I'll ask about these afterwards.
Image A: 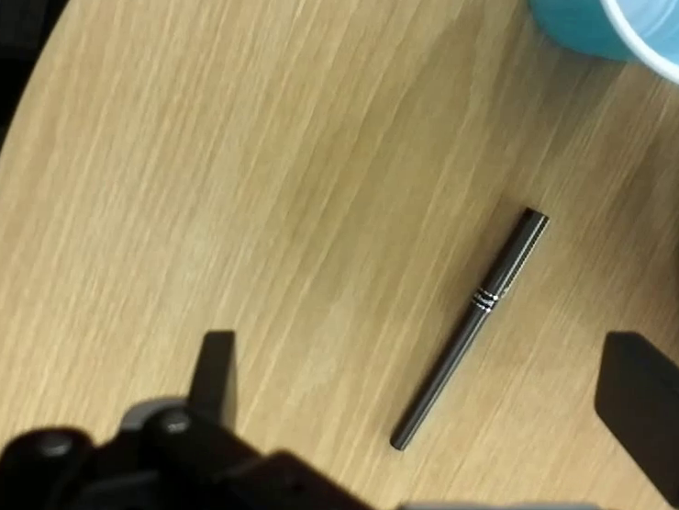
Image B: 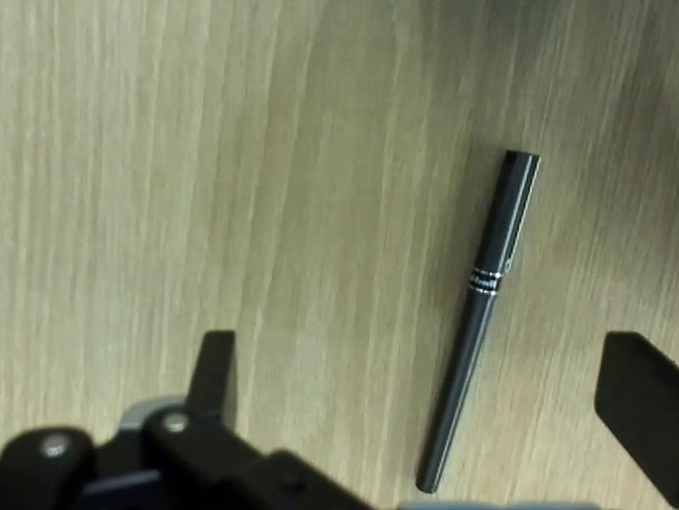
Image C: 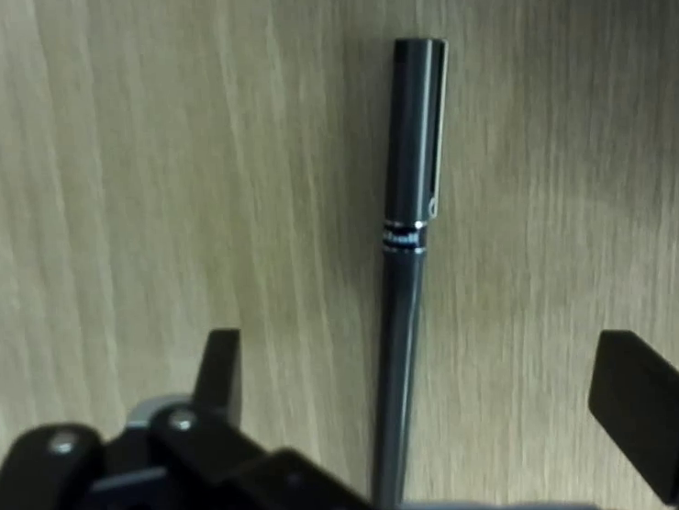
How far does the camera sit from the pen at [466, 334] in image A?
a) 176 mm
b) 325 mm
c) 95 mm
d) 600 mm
b
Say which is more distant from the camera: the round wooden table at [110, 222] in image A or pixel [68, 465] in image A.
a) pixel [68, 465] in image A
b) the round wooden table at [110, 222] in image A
b
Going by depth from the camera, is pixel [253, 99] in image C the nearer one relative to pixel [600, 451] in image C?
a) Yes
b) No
a
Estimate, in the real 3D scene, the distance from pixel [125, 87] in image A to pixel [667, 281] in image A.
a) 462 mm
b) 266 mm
b
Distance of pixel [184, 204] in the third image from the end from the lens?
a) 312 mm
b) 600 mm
a
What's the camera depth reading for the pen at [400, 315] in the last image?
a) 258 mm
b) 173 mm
b
